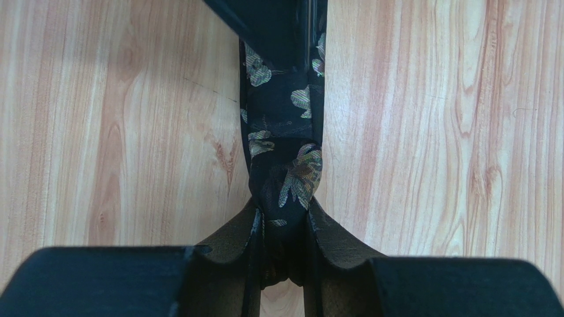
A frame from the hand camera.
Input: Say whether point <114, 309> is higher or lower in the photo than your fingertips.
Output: Point <114, 309> is lower in the photo.
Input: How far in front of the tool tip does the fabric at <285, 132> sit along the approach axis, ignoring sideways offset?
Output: 24 mm along the approach axis.
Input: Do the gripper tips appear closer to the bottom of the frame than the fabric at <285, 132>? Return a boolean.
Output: True.
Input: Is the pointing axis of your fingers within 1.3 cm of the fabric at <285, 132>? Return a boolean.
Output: false
